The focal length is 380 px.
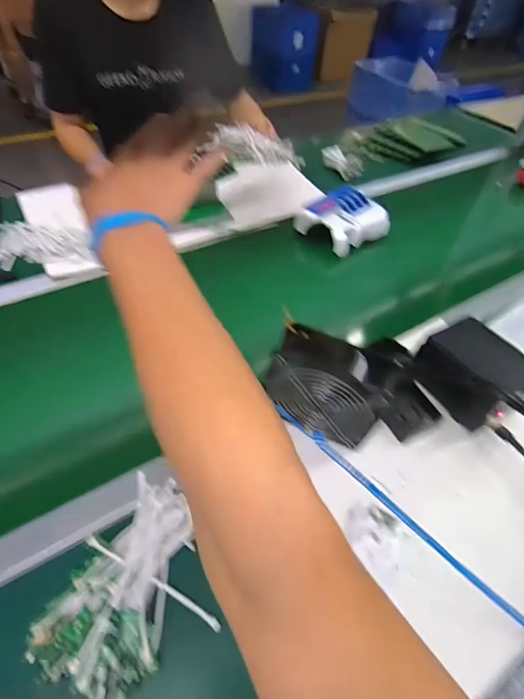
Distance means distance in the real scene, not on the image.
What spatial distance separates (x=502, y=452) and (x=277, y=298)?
47.4cm

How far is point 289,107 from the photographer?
1.953 m

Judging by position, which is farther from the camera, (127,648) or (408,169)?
(408,169)

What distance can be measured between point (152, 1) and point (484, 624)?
4.108 ft

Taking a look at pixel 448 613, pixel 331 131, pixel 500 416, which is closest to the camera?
pixel 448 613

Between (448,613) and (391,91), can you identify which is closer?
(448,613)

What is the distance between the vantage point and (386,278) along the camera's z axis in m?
0.824

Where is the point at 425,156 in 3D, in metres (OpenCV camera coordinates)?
(0.459, -0.544, 1.061)

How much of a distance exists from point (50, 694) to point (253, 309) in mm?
623

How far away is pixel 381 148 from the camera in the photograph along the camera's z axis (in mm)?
1125

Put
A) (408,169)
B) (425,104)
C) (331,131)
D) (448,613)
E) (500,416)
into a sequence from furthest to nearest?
(331,131) > (425,104) > (408,169) > (500,416) > (448,613)

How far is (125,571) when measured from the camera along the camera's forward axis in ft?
1.266

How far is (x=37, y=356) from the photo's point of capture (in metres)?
0.784

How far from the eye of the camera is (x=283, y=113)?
6.530ft

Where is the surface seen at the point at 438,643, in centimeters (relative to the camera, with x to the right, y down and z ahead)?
(18.3, 30.6, 39.2)

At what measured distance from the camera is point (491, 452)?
21.01 inches

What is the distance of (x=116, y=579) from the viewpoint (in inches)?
14.90

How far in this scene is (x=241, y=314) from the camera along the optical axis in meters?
0.782

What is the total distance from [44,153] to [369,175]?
1245 mm

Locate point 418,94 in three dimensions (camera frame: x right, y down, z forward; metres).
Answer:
(0.750, -1.227, 1.815)

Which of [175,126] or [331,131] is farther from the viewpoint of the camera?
[331,131]

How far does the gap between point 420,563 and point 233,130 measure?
0.823 meters

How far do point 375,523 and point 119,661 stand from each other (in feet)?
0.981
